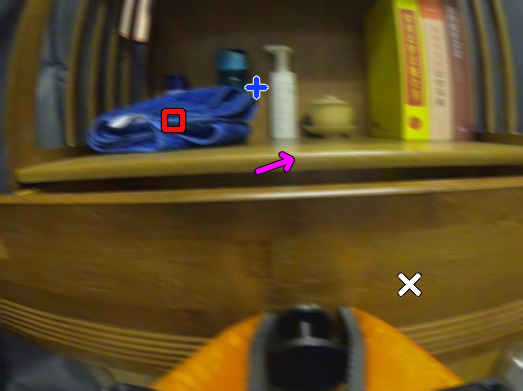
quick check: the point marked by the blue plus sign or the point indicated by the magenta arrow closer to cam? The point indicated by the magenta arrow sits closer.
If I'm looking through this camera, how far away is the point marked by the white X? Roughly 0.137 m from the viewpoint.
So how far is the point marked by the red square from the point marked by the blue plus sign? Close to 0.300 m.
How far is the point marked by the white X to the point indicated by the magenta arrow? Estimated: 0.133 m.
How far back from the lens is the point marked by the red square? Depth: 0.327 m.
